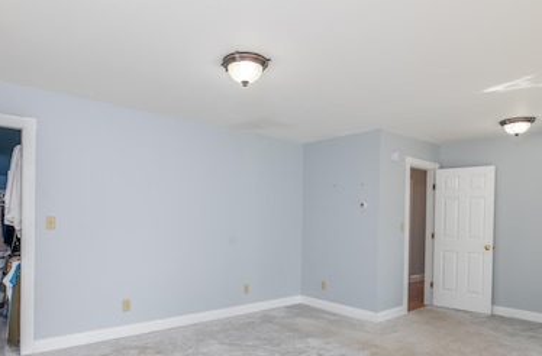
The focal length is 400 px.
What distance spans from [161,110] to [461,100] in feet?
9.63

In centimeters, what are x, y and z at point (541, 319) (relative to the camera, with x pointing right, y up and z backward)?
(332, -176, -491)

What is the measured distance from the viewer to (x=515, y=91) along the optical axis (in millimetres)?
3586

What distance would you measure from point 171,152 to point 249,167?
1163 millimetres

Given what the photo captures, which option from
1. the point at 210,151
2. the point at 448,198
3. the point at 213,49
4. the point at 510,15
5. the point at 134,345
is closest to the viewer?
the point at 510,15

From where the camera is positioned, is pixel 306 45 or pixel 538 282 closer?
pixel 306 45

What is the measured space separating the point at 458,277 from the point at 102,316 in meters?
4.64

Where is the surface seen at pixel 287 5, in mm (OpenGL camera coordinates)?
(81, 902, -2231)

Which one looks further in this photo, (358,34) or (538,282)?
(538,282)

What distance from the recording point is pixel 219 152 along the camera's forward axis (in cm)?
497

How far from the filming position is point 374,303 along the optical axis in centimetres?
481

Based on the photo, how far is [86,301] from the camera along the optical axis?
145 inches

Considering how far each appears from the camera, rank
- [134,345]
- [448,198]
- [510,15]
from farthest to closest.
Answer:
[448,198] → [134,345] → [510,15]

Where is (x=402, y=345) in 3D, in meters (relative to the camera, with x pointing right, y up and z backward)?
(1.31, -1.69, -3.90)

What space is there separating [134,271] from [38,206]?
3.73ft

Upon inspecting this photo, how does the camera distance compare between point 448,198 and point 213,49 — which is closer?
point 213,49

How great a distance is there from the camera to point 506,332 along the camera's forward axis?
14.6 feet

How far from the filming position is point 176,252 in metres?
4.44

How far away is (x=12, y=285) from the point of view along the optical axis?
3522 mm

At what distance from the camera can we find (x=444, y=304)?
562 centimetres

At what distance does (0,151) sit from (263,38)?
3921mm

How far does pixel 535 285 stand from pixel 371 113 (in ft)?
10.2

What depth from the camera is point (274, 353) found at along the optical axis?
3.54 m
